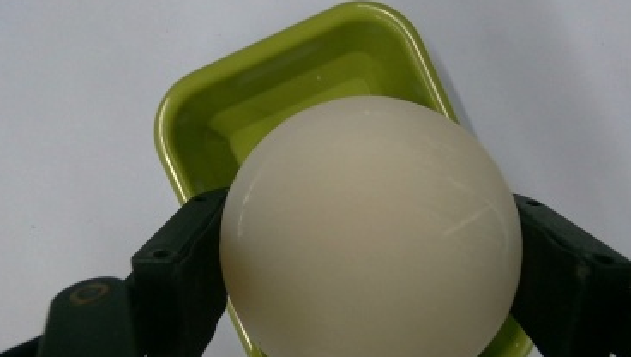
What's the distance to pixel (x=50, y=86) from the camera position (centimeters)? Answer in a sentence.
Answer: Pixel (x=50, y=86) lies at roughly 16 cm from the camera.
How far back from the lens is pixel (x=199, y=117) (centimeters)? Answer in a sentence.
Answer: Looking through the camera, pixel (x=199, y=117) is about 13 cm away.
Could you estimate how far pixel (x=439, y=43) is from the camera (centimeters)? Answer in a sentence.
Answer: Looking through the camera, pixel (x=439, y=43) is about 15 cm away.
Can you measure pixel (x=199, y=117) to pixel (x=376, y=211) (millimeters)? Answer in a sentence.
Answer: Going straight from pixel (x=199, y=117) to pixel (x=376, y=211) covers 84 mm.
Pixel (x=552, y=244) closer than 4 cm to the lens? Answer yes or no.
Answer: No.
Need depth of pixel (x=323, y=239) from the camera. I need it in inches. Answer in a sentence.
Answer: The camera sees pixel (x=323, y=239) at a depth of 3 in.
